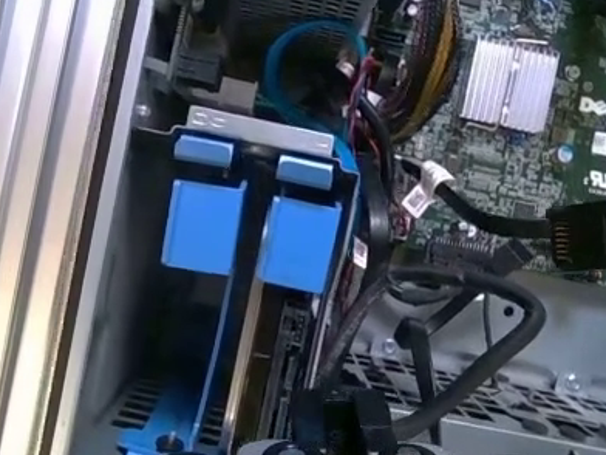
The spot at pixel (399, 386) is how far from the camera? 280 mm
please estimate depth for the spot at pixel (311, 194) 186 mm
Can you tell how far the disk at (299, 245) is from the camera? 182 mm
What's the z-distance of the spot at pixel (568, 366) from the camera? 343 mm
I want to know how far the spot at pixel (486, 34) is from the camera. 315 mm
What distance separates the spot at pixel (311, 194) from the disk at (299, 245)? 16 mm
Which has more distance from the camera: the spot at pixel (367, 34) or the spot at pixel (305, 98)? the spot at pixel (367, 34)
